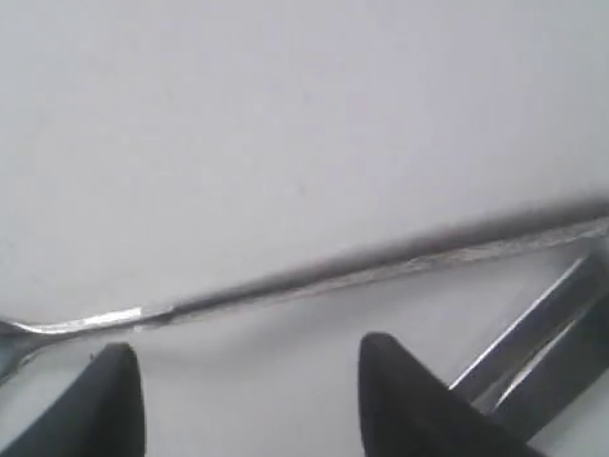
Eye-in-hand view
| range to the steel spoon at (216, 297) from gripper tips | 2.1 inches. |
